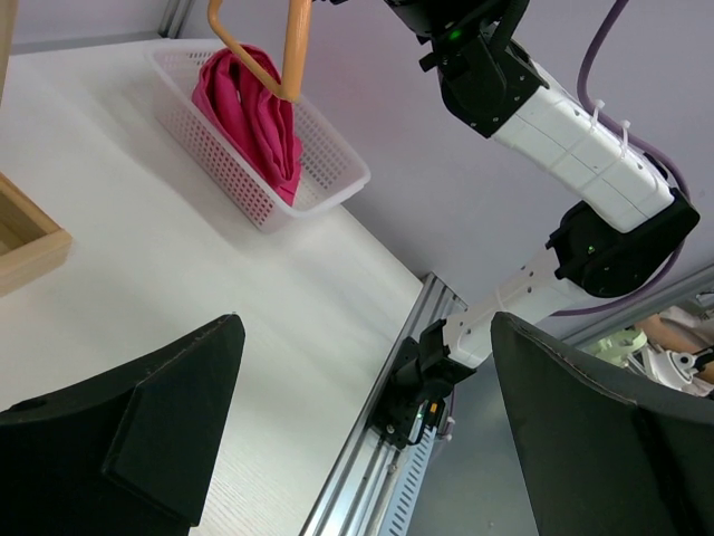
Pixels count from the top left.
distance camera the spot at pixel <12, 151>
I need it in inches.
20.8 inches
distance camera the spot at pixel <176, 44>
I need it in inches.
26.4 inches
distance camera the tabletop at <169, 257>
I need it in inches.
22.8 inches
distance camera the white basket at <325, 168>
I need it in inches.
33.0 inches
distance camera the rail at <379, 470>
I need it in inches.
23.6 inches
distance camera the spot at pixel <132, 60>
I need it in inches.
29.2 inches
